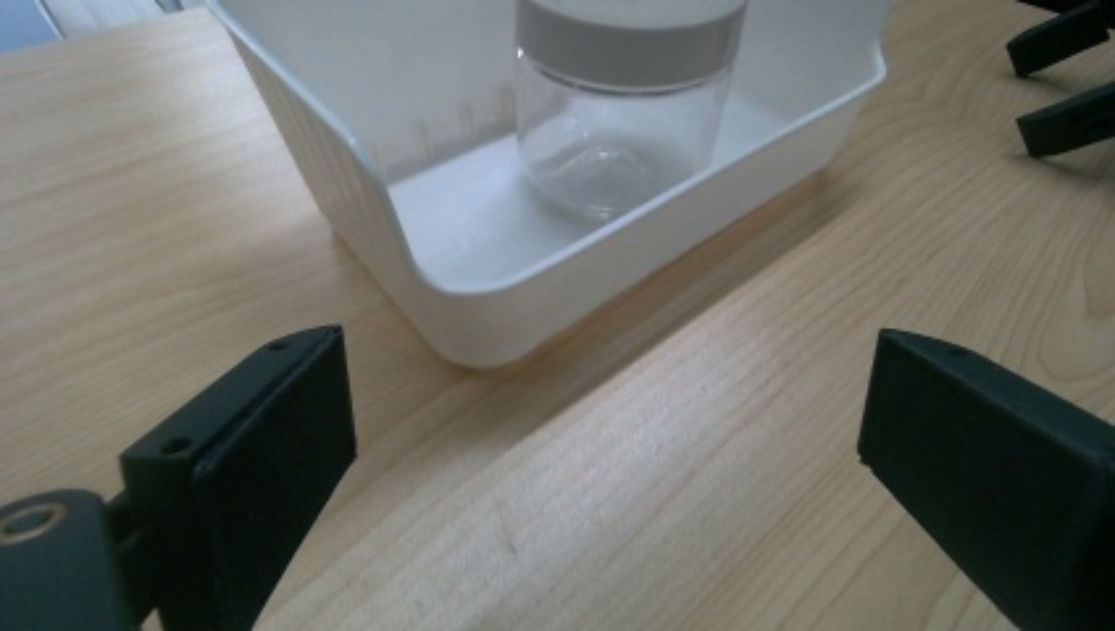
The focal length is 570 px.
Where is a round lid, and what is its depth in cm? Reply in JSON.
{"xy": [640, 46], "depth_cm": 17.0}
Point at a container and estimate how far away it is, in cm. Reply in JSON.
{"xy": [382, 72], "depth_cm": 23.8}
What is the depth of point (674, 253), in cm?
21.7
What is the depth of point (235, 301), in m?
0.22
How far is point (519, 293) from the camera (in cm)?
15.9
